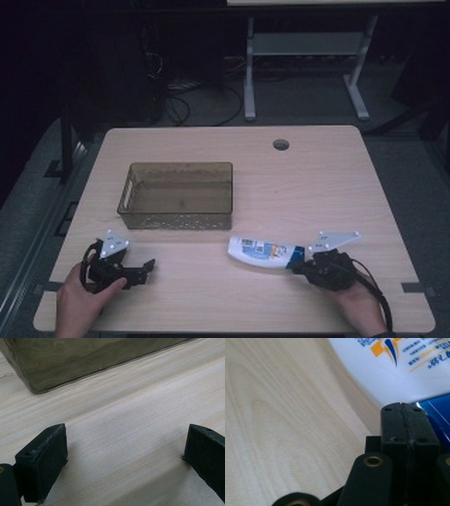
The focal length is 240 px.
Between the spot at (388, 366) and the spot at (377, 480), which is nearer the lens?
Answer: The spot at (377, 480)
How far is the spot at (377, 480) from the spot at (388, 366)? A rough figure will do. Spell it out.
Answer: Three inches
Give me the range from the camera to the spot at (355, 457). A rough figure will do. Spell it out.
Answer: Five inches
